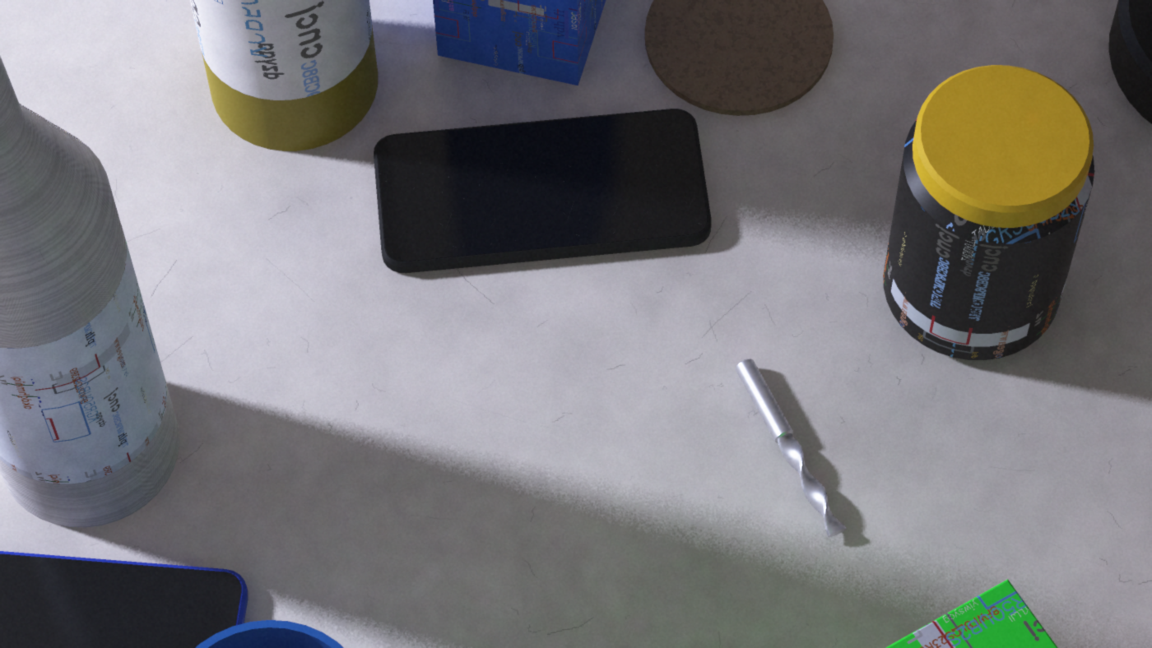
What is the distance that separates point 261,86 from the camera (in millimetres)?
1198

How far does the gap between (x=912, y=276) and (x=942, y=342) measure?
0.039m

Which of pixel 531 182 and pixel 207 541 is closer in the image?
pixel 207 541

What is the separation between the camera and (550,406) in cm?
117.4

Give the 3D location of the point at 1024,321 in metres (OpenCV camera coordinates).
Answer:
(0.186, -0.001, 1.155)

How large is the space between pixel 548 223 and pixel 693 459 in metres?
0.127

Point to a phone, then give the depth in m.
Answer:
(541, 191), 1.218 m

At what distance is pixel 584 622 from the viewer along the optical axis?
3.688 ft

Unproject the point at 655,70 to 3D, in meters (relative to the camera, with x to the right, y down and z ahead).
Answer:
(0.036, -0.115, 1.257)

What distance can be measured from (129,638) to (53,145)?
0.233 m

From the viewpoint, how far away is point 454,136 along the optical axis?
1.233 meters

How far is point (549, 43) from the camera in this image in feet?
4.045

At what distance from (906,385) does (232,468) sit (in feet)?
0.937

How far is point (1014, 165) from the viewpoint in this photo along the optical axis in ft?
3.574

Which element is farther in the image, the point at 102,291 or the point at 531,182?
the point at 531,182

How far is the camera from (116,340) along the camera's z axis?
104.8cm

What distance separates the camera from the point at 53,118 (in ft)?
4.100

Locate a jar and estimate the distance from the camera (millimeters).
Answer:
[988,211], 1082 millimeters

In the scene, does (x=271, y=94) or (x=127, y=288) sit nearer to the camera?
(x=127, y=288)
